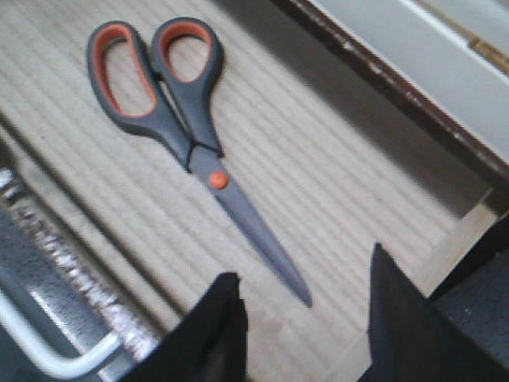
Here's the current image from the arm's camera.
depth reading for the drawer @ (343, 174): 298 millimeters.
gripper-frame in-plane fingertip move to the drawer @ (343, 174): 20 millimeters right, 40 millimeters down.
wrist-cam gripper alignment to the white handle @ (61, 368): 99 millimeters left, 81 millimeters down.
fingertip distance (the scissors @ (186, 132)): 197 millimeters.
